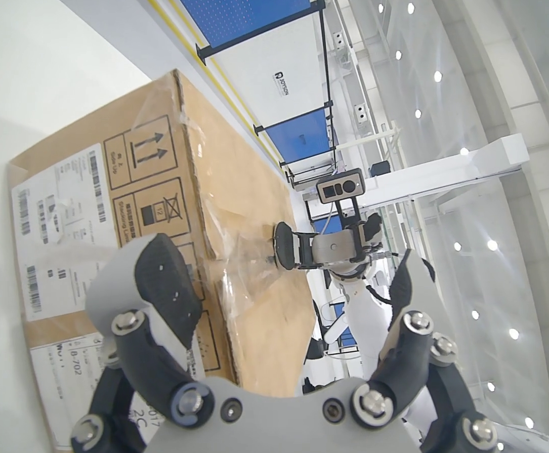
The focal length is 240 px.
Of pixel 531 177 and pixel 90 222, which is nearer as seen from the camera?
pixel 90 222

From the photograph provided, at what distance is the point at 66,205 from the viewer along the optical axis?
6.02 inches

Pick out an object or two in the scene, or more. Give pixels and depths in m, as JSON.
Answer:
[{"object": "box", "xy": [156, 200], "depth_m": 0.134}]

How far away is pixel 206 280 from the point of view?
0.418 feet

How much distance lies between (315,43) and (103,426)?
2839 millimetres

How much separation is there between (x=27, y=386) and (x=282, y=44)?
2727 millimetres

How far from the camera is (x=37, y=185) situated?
6.33 inches

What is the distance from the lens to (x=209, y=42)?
2.08 m

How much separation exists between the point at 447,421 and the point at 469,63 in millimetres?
6655

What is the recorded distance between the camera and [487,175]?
3950 mm

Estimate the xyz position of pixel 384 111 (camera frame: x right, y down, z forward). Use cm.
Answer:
(275.8, -289.4, 608.4)

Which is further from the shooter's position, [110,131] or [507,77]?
[507,77]

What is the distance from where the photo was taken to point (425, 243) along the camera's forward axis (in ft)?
20.57

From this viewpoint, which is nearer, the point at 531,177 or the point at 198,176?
the point at 198,176

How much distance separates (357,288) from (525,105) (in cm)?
572.3

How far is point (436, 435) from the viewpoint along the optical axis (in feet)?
0.19

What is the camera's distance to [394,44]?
582.5 centimetres

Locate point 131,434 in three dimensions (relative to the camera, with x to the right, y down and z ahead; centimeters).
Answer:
(-4.2, 6.1, 6.5)
